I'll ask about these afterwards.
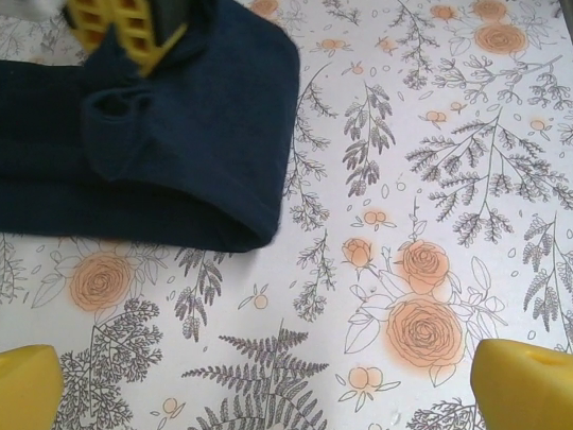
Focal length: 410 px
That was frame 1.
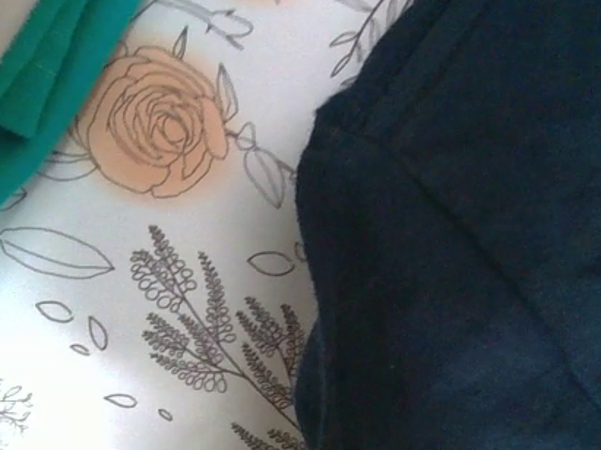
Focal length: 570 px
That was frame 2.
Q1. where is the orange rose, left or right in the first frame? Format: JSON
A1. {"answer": "right"}

